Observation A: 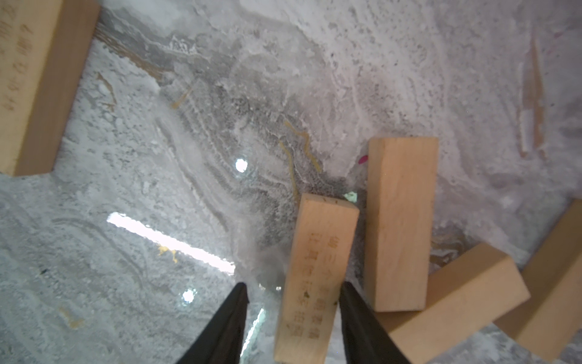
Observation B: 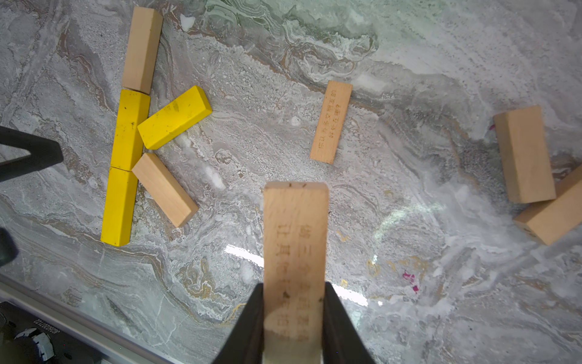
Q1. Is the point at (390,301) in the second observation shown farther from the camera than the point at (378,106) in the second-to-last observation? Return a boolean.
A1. True

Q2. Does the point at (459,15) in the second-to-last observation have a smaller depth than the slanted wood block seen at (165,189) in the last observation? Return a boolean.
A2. True

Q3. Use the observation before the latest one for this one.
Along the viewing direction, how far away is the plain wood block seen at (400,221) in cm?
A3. 9.0 cm.

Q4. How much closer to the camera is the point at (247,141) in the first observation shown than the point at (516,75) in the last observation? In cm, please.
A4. 8.7 cm.

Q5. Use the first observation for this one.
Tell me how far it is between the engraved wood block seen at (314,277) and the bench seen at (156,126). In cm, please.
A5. 9.7 cm.

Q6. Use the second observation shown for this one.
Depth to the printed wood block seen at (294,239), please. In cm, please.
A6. 7.8 cm.

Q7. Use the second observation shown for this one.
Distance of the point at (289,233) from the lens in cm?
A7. 7.7 cm.

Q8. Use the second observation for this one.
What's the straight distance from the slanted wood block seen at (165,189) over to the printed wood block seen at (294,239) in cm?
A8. 22.2 cm.

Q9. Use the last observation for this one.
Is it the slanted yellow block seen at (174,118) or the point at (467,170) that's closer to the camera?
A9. The point at (467,170).

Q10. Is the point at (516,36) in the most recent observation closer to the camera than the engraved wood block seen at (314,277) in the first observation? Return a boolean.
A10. False

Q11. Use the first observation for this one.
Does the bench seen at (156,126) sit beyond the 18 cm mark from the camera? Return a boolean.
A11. False

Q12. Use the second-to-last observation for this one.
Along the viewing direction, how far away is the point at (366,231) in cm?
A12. 10.3 cm.

